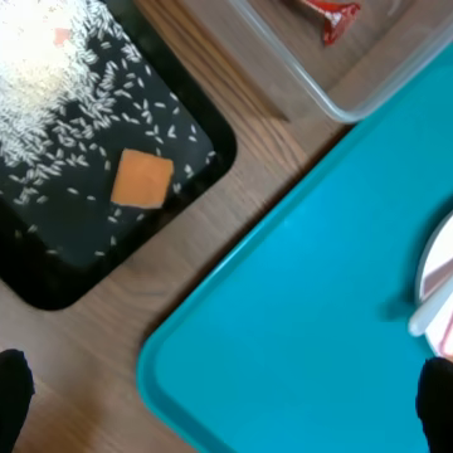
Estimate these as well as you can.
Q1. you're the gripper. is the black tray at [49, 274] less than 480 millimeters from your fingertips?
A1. Yes.

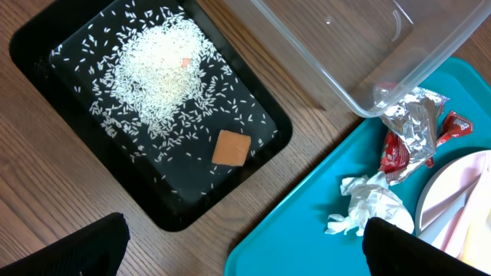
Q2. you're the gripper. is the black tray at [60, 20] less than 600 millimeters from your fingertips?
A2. Yes.

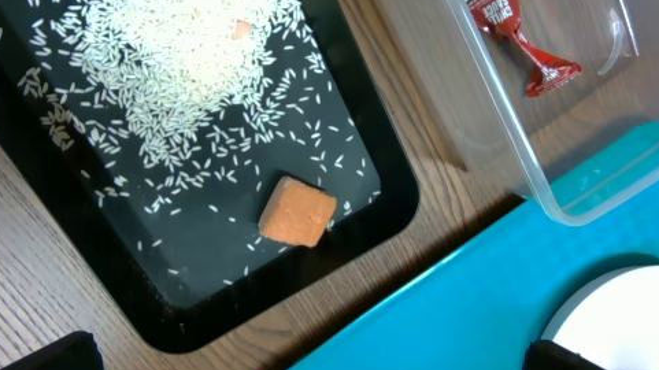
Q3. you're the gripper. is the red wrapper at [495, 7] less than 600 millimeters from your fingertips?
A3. Yes.

